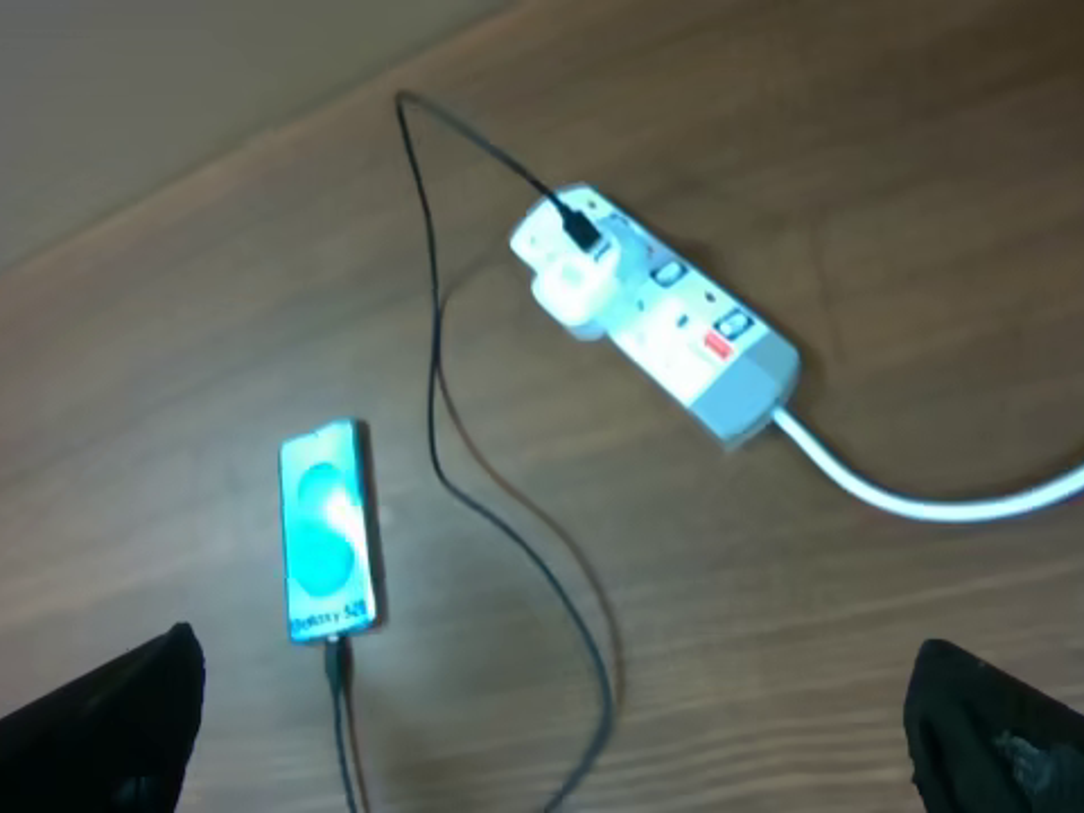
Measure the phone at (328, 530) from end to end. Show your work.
Real span ~ 14.5 cm
Endpoints: (324, 426), (334, 636)
Span in pixels = sqrt((334 - 324)**2 + (636 - 426)**2) = 210 px
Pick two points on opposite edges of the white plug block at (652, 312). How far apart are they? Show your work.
Real span ~ 6.7 cm
Endpoints: (622, 352), (689, 264)
Span in pixels = sqrt((689 - 622)**2 + (352 - 264)**2) = 111 px
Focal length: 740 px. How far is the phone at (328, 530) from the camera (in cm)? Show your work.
Depth = focal length * real span / span in pixels = 740 * 14.5 / 210 = 51.1 cm
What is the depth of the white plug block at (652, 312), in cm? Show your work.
Depth = focal length * real span / span in pixels = 740 * 6.7 / 111 = 44.7 cm
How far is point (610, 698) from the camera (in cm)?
40.2
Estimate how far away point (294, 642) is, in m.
0.49
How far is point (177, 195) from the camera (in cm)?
69.3
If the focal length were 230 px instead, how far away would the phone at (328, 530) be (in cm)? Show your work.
Depth = focal length * real span / span in pixels = 230 * 14.5 / 210 = 15.9 cm
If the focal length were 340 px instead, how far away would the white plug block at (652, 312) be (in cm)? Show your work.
Depth = focal length * real span / span in pixels = 340 * 6.7 / 111 = 20.5 cm
